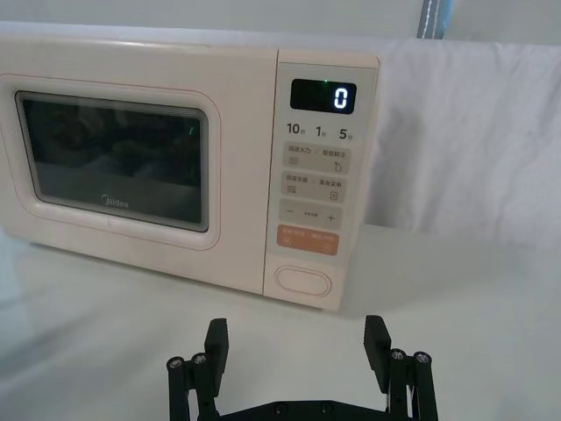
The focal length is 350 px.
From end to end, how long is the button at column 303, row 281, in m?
Maybe 0.057 meters.
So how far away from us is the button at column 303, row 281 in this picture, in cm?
The depth is 34.3 centimeters.
